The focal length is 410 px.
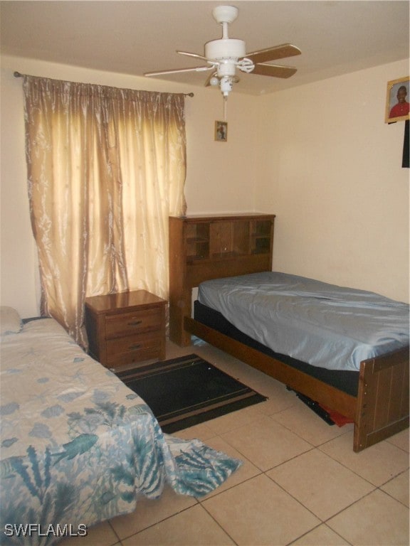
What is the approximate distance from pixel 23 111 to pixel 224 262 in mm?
2182

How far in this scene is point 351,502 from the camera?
6.79ft

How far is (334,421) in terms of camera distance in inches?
107

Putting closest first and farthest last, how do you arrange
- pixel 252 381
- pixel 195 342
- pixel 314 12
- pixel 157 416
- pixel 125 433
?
pixel 125 433, pixel 314 12, pixel 157 416, pixel 252 381, pixel 195 342

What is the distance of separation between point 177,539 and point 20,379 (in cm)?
114

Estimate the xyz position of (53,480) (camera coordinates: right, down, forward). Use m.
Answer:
(-0.62, 0.85, 1.70)

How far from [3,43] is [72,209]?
49.4 inches

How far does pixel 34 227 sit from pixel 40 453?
7.00 ft

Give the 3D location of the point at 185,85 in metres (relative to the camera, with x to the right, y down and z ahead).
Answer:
(-0.19, -1.77, 3.92)

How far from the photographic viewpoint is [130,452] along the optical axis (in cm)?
191

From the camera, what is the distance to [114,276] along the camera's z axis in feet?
12.5

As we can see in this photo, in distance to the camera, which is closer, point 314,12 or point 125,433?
point 125,433

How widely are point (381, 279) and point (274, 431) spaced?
158 centimetres

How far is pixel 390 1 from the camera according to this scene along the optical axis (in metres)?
2.12

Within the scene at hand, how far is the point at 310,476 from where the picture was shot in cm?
226

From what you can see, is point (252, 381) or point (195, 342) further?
point (195, 342)

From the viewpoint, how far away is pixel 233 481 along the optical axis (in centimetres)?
221

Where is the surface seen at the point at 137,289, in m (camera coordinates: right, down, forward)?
(-0.65, 0.16, 3.96)

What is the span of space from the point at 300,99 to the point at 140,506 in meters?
3.62

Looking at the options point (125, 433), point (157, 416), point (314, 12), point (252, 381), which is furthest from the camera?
point (252, 381)

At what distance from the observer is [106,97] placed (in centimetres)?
350

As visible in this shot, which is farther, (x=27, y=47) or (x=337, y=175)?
(x=337, y=175)

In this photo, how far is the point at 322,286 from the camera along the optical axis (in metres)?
3.67
